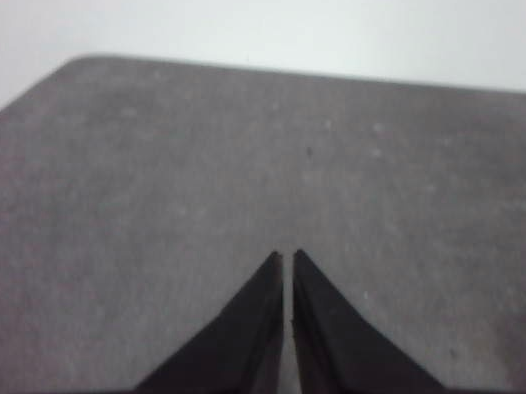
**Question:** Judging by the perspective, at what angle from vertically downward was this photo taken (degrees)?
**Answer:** 56

